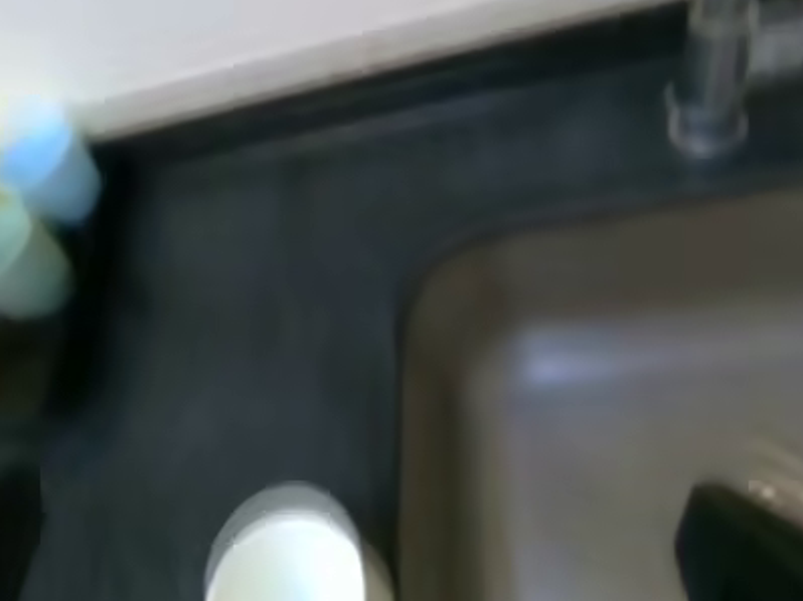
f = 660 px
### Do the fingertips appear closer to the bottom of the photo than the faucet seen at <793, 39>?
yes

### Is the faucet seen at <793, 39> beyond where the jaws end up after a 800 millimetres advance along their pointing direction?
no

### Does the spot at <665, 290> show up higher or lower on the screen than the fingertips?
higher

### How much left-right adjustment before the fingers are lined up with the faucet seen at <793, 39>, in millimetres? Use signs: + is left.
-257

